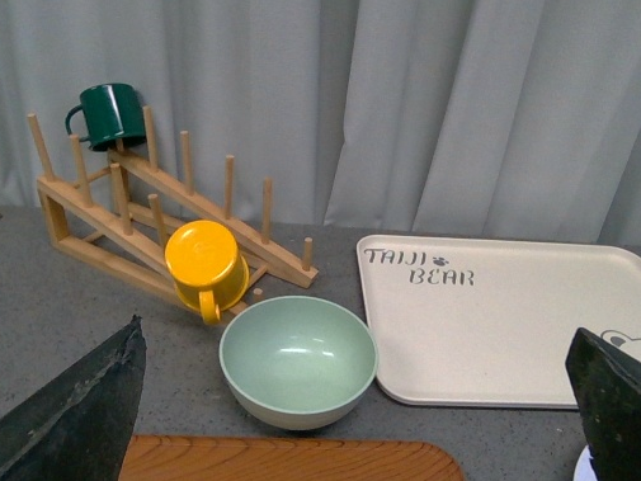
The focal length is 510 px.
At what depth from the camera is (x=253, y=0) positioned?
1.845ft

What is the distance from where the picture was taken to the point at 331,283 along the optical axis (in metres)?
0.612

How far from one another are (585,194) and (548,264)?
0.362 ft

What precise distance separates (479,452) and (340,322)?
161 mm

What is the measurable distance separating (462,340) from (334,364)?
0.499 feet

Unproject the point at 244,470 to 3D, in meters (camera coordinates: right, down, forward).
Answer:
(-0.058, 0.175, 0.379)

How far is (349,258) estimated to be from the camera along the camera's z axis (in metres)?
0.661

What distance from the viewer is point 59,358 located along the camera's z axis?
0.472m

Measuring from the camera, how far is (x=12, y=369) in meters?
0.456

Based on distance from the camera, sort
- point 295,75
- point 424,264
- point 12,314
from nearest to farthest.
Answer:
point 12,314 → point 295,75 → point 424,264

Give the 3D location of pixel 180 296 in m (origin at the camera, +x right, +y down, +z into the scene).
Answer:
(-0.136, 0.055, 0.490)

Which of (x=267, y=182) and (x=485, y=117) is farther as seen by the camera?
(x=485, y=117)

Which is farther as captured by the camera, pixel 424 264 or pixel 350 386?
pixel 424 264

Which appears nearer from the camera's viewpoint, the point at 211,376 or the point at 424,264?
the point at 211,376

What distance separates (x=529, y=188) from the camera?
27.35 inches

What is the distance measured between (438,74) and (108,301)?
1.542ft

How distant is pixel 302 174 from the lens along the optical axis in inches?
26.56

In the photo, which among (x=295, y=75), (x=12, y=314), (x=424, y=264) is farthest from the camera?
(x=424, y=264)

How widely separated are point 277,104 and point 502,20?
272 mm

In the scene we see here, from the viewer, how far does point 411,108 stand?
0.643 metres

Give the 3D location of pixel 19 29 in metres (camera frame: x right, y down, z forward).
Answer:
(-0.355, -0.249, 0.588)

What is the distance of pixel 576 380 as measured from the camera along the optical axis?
9.8cm

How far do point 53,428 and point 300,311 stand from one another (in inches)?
16.60
